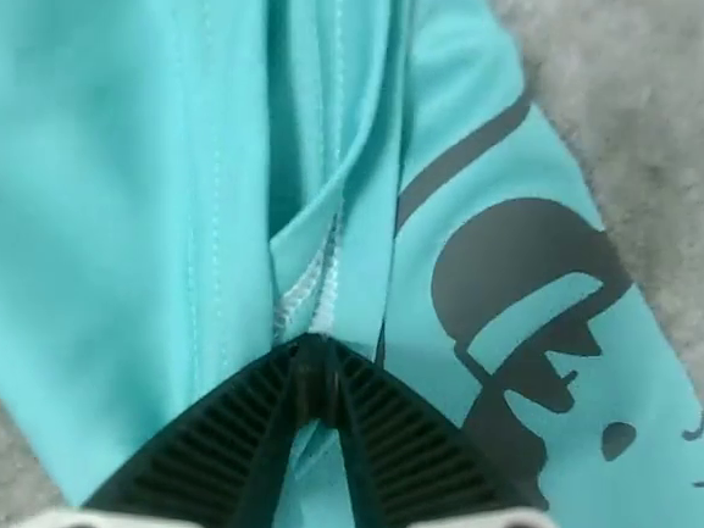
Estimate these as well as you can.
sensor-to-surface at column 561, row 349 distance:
12.4 cm
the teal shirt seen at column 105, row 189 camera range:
11.8 cm
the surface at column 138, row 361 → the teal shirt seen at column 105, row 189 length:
3.8 cm
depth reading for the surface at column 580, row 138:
12.9 cm
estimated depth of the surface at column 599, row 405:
12.9 cm
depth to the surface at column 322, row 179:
11.9 cm
